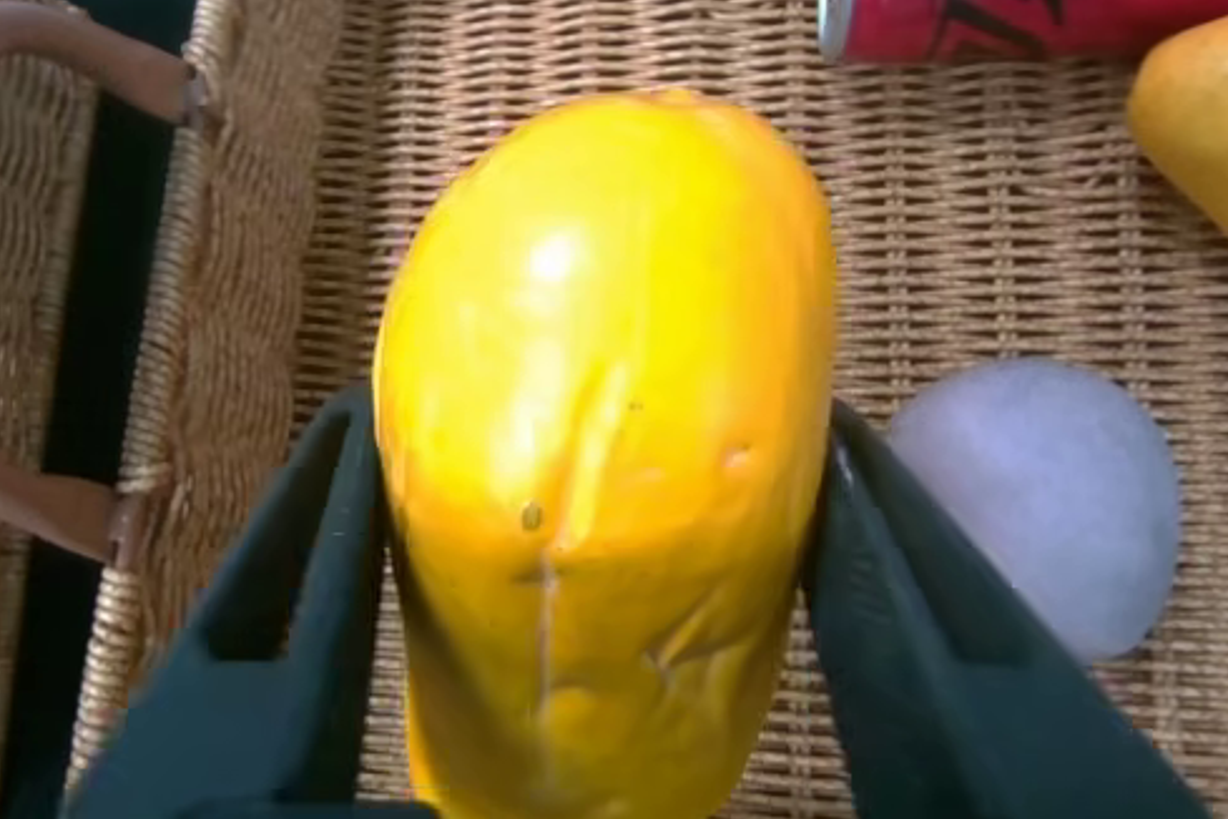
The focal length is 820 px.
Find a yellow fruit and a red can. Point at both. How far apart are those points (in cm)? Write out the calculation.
Yellow fruit: at (611, 325), depth ≈ 9.2 cm
Red can: at (890, 23), depth ≈ 20.6 cm
Difference across the image ≈ 12.6 cm
Depth difference = 20.6 - 9.2 = 11.4 cm
Distance = √(difference across the image² + depth difference²) = √(12.6² + 11.4²) = 17.0 cm
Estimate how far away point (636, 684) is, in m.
0.104
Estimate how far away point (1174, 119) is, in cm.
18.4
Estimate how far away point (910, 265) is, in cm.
22.5
